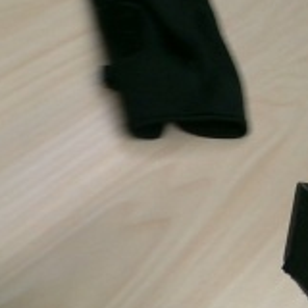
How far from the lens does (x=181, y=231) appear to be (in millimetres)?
241

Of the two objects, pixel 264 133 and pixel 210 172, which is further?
pixel 264 133

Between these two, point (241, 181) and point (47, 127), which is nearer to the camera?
point (47, 127)

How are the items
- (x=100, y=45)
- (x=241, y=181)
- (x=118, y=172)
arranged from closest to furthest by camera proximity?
1. (x=118, y=172)
2. (x=241, y=181)
3. (x=100, y=45)

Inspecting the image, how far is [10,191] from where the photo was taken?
0.728 feet

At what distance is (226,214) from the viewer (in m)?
0.255

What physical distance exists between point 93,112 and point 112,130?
0.055 ft

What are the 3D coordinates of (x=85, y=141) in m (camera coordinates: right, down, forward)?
(-0.042, -0.007, 0.251)

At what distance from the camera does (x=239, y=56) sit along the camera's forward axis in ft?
1.072

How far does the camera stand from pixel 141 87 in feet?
0.850

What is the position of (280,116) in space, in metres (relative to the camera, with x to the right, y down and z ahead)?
(0.086, -0.026, 0.308)

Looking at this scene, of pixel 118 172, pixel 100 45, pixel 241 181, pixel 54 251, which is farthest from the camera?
pixel 100 45

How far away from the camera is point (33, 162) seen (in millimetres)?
234

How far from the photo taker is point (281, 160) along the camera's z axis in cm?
28.8

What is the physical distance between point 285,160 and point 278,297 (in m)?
0.092

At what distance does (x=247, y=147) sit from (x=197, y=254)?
86mm

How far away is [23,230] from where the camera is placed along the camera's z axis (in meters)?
0.214

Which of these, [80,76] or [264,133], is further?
[264,133]

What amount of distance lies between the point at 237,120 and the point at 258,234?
0.072 meters

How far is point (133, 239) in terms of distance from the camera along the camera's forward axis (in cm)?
23.0

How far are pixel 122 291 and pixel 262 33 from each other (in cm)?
23.6

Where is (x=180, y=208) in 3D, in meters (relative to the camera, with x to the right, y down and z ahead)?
(0.015, 0.032, 0.248)

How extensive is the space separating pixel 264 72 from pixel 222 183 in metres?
0.107
